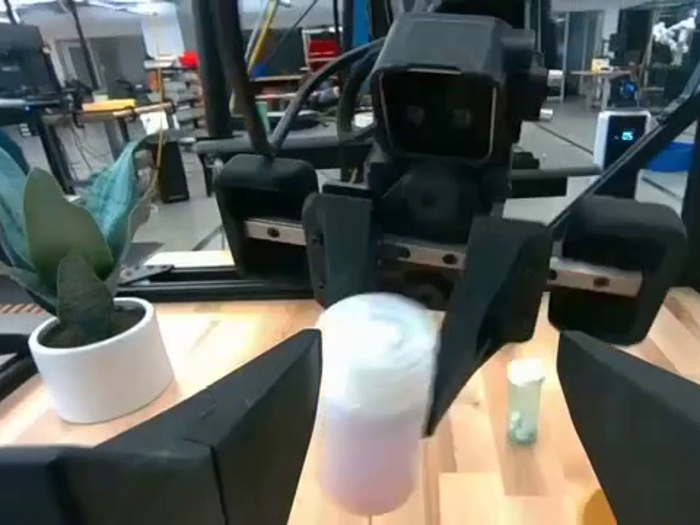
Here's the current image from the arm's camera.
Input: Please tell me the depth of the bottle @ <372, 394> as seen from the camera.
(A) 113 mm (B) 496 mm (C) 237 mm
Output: (A)
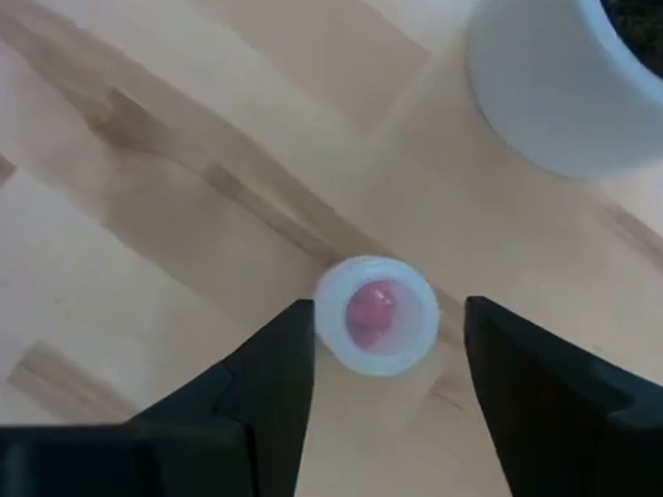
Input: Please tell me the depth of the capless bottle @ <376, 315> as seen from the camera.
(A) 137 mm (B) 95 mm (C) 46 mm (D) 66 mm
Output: (A)
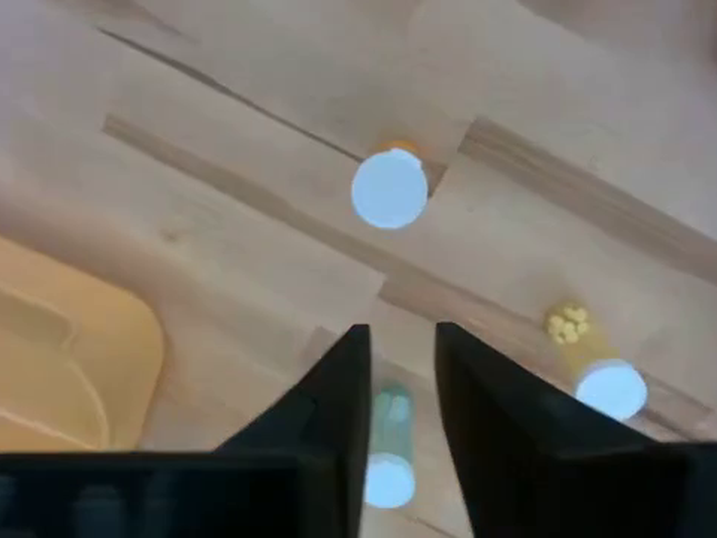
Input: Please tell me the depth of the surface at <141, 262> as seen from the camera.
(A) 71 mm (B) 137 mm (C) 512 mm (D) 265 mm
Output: (D)
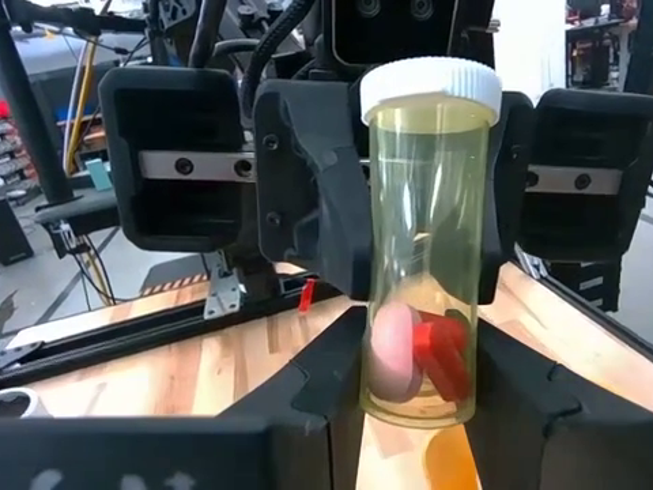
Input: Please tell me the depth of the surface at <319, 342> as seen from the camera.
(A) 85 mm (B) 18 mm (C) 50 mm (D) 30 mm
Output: (A)
